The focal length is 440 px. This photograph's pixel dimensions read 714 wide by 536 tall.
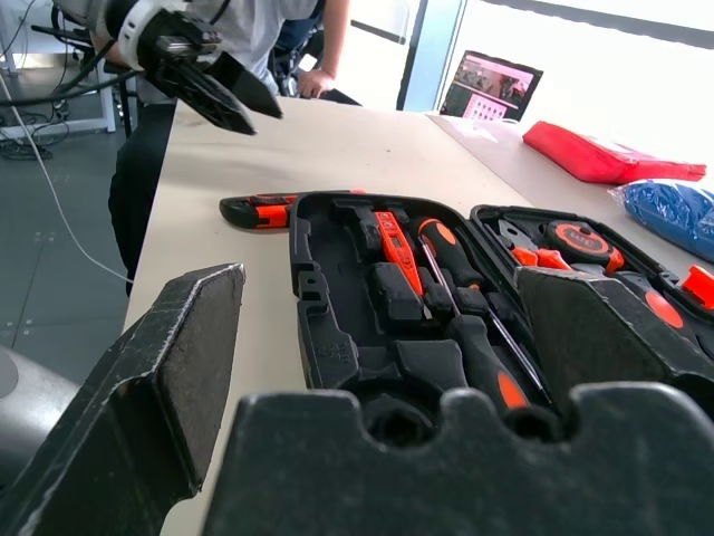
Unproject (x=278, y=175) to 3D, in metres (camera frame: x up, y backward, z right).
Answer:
(0.088, -0.431, -0.072)

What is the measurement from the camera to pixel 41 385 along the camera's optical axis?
35.3 cm

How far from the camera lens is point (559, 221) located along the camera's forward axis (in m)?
0.39

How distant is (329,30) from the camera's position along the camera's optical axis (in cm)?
130.0

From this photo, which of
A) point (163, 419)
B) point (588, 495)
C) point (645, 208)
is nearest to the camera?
point (588, 495)

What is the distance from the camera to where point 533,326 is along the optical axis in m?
0.10

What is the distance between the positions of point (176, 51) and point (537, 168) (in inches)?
19.79

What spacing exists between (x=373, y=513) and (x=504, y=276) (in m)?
0.27

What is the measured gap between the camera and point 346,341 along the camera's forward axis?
8.84 inches

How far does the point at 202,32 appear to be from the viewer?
1.134 feet

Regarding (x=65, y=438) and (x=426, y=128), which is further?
(x=426, y=128)

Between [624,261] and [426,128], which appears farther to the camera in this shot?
[426,128]

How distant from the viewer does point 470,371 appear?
0.735 feet

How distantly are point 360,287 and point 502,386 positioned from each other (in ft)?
0.36

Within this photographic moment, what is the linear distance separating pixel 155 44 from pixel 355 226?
211 millimetres

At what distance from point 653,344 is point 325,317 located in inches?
7.25

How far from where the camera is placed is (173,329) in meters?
0.06

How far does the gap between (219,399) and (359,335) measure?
0.17 m

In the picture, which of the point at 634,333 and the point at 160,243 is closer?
the point at 634,333

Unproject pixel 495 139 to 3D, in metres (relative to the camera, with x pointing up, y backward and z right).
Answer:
(0.210, -0.730, 0.239)

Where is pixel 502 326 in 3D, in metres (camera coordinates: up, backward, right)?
(-0.035, -0.252, 0.086)

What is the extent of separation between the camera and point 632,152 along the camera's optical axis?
2.091 ft

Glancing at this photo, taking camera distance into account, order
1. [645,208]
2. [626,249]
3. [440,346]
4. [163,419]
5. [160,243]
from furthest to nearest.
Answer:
1. [645,208]
2. [626,249]
3. [160,243]
4. [440,346]
5. [163,419]
